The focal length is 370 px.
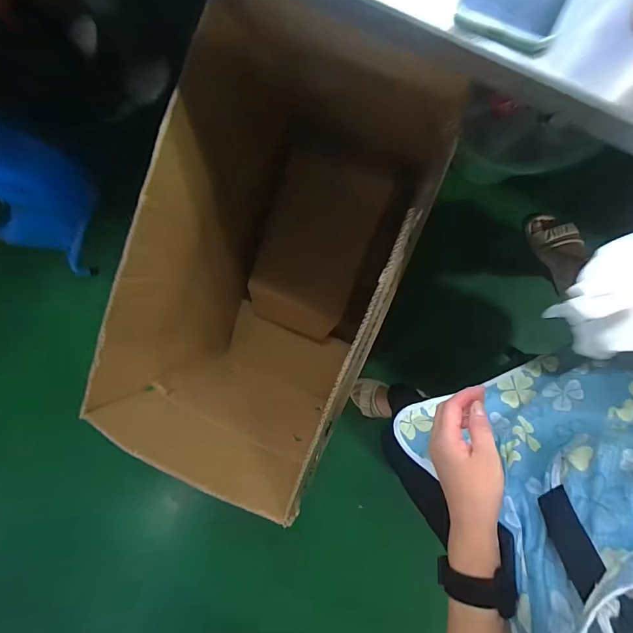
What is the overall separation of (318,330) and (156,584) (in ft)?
4.46

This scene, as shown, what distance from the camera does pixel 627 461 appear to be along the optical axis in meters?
0.39

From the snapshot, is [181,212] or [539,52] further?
[181,212]

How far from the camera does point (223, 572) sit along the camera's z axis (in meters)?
1.78

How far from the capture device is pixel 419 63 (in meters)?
0.49

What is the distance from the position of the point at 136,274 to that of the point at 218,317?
1.138ft

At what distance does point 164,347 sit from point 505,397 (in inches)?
23.88

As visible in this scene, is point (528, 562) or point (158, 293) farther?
point (158, 293)

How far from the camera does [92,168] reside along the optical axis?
1223 millimetres

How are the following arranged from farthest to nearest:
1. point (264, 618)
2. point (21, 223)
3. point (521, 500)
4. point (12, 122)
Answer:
1. point (264, 618)
2. point (12, 122)
3. point (21, 223)
4. point (521, 500)

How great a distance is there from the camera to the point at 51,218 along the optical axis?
0.91 meters

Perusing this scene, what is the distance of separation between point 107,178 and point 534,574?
4.912 feet

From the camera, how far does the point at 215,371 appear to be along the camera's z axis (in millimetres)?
934

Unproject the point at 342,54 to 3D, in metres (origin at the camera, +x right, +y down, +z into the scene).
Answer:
(0.035, -0.361, 0.505)

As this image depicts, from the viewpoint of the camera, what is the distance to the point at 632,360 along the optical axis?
47.8 centimetres

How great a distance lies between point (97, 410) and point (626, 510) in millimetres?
660

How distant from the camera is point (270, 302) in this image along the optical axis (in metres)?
0.95

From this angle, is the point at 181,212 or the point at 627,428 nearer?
the point at 627,428

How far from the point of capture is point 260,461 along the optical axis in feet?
2.45

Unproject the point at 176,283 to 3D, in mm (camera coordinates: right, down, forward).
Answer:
(-254, -60, 676)

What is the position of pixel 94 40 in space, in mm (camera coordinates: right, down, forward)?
(-556, -690, 926)

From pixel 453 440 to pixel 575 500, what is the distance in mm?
162

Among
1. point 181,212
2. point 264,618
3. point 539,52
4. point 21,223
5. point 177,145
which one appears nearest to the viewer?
point 539,52
